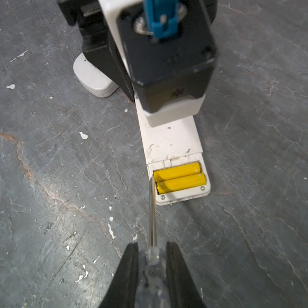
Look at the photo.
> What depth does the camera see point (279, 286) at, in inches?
5.8 inches or so.
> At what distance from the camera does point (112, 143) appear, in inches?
7.3 inches, roughly.
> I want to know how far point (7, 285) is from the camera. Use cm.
The camera is 15.0 centimetres from point (7, 285).
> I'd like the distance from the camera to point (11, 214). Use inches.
I'd estimate 6.6 inches.
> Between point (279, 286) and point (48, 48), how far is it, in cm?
Somewhere around 34.9 centimetres.
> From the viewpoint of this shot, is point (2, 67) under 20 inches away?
yes
